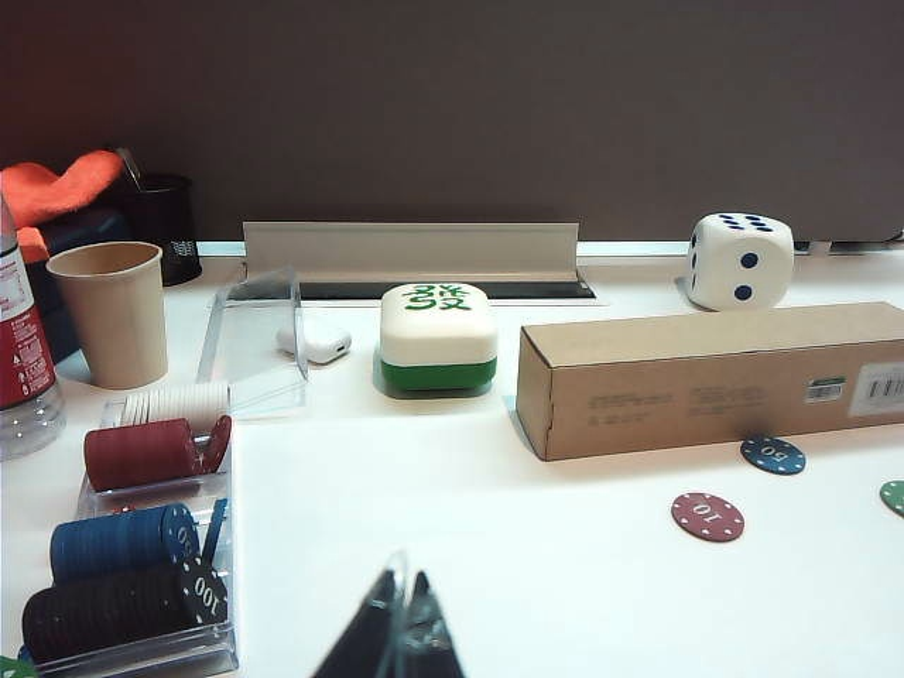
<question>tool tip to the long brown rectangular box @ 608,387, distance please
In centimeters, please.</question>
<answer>Roughly 31.3 centimeters.</answer>
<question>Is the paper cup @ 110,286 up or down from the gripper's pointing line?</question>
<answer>Down.</answer>
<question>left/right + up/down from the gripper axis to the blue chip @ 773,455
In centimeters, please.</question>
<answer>20.5 centimeters to the right; 18.5 centimeters down.</answer>
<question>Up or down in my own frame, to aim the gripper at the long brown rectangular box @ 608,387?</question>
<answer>Down.</answer>
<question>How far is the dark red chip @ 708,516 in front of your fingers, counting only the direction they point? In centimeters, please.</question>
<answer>Roughly 20.4 centimeters.</answer>
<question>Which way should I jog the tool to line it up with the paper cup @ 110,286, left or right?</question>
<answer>Left.</answer>
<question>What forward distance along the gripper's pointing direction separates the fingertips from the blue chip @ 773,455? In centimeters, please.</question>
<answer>Roughly 26.3 centimeters.</answer>
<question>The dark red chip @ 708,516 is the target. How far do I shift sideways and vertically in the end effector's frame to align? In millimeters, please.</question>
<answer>144 millimeters to the right; 181 millimeters down.</answer>
